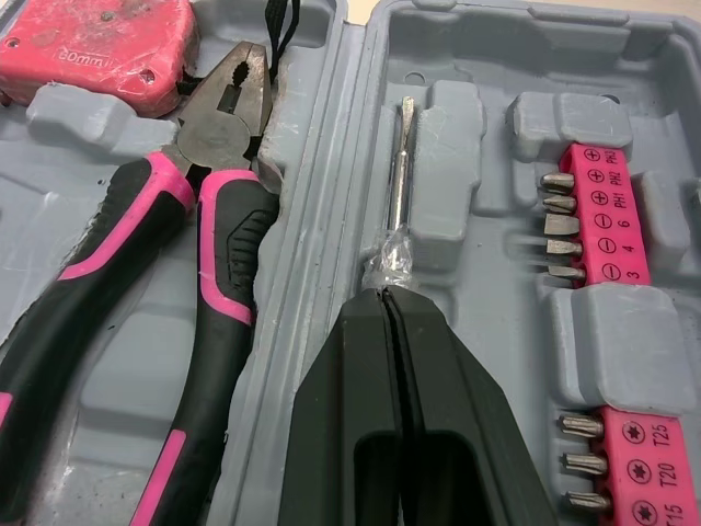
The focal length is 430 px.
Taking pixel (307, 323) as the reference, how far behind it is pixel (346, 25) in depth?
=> around 0.049 meters
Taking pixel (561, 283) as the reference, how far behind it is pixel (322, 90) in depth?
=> around 0.023 meters
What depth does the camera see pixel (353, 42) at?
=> around 0.148 meters
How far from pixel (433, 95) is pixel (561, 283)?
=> around 0.072 meters
